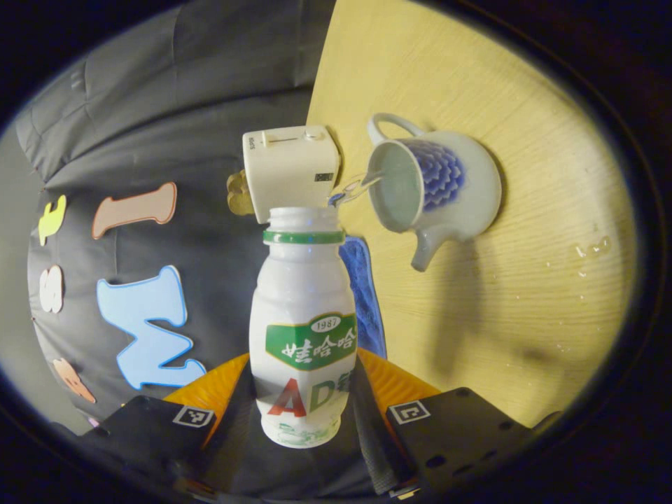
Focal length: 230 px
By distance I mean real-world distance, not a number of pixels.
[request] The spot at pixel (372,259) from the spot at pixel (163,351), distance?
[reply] 499 millimetres
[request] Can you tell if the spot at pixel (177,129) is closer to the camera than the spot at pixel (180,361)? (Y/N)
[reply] N
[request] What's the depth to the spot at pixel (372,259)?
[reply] 358 millimetres
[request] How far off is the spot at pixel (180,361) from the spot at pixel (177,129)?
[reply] 683 millimetres
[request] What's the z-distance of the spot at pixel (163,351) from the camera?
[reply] 336 millimetres
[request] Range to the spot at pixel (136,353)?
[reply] 312 millimetres
